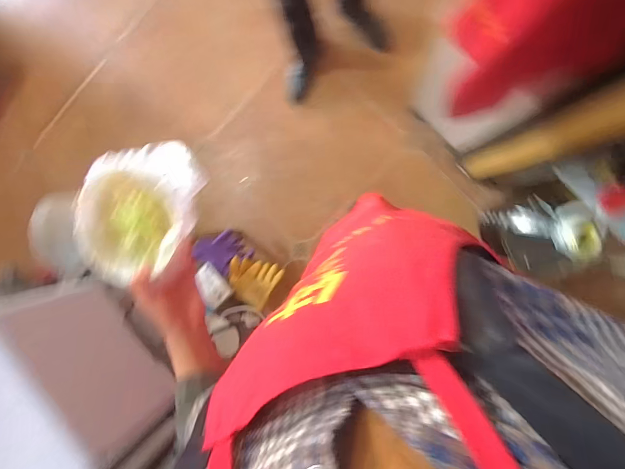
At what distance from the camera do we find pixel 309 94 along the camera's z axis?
4.678ft

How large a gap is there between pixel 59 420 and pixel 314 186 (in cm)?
111.7

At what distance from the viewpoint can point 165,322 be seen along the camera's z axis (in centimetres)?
47.5

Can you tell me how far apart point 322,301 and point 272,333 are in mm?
51

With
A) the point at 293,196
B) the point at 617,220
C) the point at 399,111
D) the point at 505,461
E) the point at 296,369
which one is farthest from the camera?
the point at 293,196

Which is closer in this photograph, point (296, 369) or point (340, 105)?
point (296, 369)

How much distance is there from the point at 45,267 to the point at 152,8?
120.7cm

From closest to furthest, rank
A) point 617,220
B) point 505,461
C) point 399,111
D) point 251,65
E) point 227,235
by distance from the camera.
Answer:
point 505,461, point 617,220, point 227,235, point 399,111, point 251,65

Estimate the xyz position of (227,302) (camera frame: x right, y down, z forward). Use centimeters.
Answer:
(-26.1, 20.9, 109.7)

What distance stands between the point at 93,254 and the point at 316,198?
1.072 meters

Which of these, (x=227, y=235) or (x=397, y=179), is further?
(x=397, y=179)

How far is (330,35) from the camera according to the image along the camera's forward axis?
51.14 inches

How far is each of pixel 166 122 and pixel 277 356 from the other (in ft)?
5.496

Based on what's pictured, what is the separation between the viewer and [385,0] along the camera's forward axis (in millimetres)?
1172

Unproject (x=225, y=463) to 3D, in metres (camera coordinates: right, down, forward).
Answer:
(-0.055, 0.145, 0.226)

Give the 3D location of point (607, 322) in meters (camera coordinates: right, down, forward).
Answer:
(0.209, 0.062, 0.253)

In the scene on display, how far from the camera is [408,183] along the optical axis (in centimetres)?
140.4

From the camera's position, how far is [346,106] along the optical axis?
142.3 centimetres

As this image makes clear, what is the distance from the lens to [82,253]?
0.488 meters

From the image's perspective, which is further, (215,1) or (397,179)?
(215,1)

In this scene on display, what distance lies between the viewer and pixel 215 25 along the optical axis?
1671 millimetres

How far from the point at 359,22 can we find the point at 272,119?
490 millimetres

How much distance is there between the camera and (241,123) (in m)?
1.496
